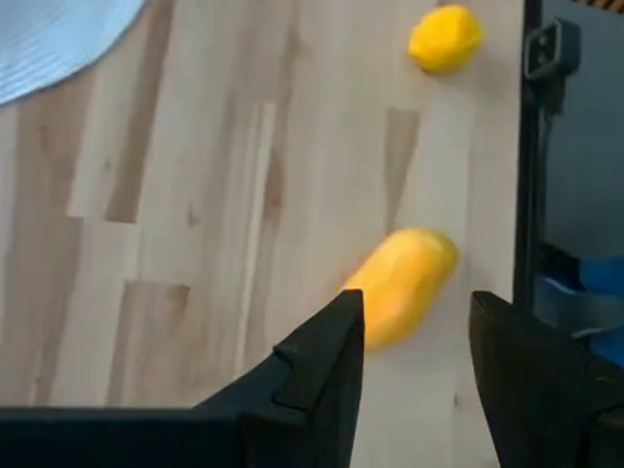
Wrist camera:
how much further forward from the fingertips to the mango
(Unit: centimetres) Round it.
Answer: ~22 centimeters
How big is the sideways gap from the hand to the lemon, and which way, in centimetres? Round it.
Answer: 4 centimeters to the right
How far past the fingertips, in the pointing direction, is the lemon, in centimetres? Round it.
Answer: ~34 centimeters
